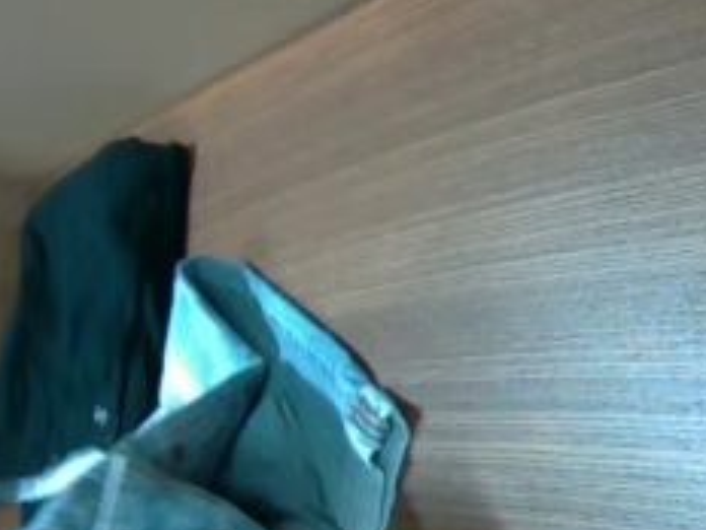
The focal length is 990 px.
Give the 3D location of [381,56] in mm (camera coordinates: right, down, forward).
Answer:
(18, -113, 548)

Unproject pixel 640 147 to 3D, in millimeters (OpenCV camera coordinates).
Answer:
(111, -45, 369)

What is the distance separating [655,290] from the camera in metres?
0.350

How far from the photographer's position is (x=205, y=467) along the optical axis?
510 mm

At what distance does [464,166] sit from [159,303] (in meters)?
0.316

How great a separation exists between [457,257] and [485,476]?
0.103m

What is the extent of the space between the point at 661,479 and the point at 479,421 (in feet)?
0.350

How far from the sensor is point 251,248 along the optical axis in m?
0.643

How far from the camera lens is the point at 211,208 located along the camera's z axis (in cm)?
70.9

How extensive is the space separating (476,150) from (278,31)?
228 millimetres

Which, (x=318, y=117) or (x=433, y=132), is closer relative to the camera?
(x=433, y=132)

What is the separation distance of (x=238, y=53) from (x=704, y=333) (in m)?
0.440

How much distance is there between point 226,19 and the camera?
63.1 centimetres

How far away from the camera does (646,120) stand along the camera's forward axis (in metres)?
0.369

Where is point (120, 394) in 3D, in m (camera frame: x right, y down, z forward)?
(-0.149, 0.087, 0.701)

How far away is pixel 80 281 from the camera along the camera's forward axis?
0.763 m

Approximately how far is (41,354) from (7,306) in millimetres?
300

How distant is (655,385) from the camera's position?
1.123 ft

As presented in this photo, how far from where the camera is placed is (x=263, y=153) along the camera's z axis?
0.654m
